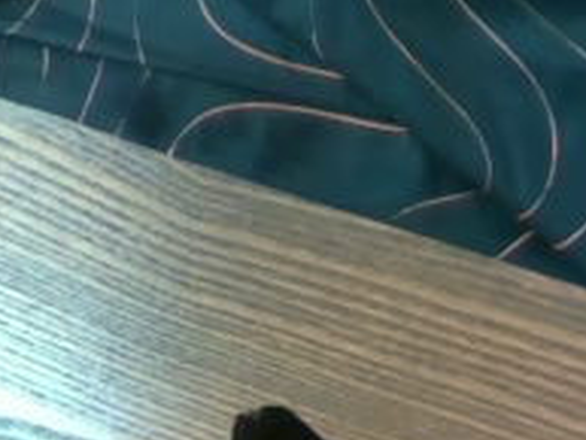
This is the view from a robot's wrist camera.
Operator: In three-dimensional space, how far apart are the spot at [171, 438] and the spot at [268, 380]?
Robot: The distance is about 3.4 centimeters.
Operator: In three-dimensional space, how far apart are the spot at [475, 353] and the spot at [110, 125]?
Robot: The distance is about 11.8 centimeters.
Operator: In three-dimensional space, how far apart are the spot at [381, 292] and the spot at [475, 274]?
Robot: The distance is about 2.5 centimeters.
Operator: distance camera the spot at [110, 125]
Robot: The camera is 26.6 centimeters from the spot at [110, 125].
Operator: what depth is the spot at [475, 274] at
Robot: It's about 28.8 centimeters away.
